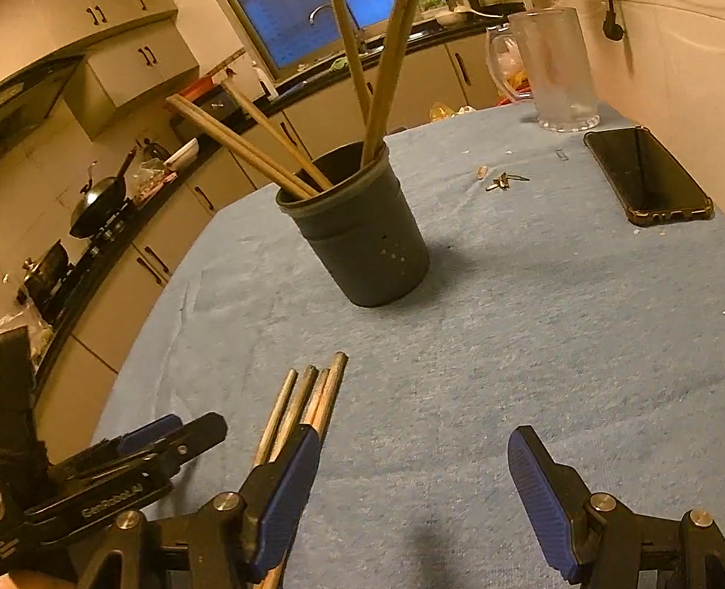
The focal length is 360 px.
So how far away from us is the surface at 593,539 in this picture? Tell me briefly. -> Its depth is about 0.054 m.
Which would the camera see as farther away: the surface at 559,450 or the phone? Tell me briefly. If it isn't there, say "skip". -> That would be the phone.
Could you estimate how far the surface at 213,189 is from the camera? Tell me briefly. -> I'd say 1.466 m.
